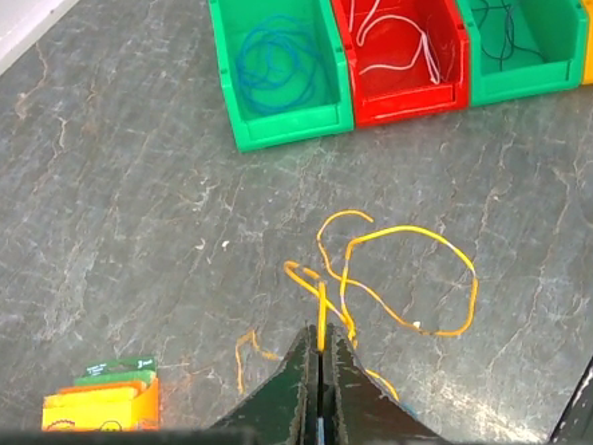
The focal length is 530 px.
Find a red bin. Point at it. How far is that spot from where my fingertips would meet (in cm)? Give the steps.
Where the fingertips would meet: at (321, 340), depth ≈ 14.9 cm
Red bin: at (406, 23), depth ≈ 60.5 cm
Forward = object depth − fingertip depth = 60.5 − 14.9 = 45.6 cm
Right of the fingertips ≈ 9.1 cm
Down from the fingertips ≈ -30.7 cm
Total distance = √(forward² + right² + down²) = √(45.6² + 9.1² + (-30.7)²) = 55.7 cm
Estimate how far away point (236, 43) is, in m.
0.59
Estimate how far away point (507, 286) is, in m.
0.50
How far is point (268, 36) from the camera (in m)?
0.59
